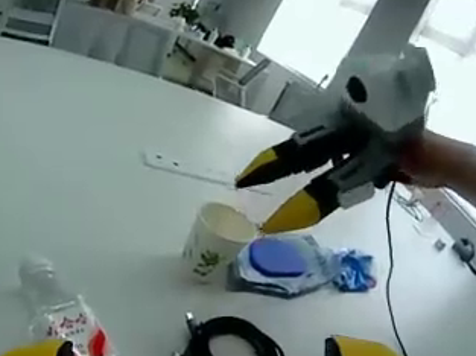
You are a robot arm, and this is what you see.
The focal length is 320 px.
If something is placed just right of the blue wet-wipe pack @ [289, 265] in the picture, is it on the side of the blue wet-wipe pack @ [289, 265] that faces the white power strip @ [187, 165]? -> No
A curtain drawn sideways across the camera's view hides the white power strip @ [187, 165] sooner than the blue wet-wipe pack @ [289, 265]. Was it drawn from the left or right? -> Left
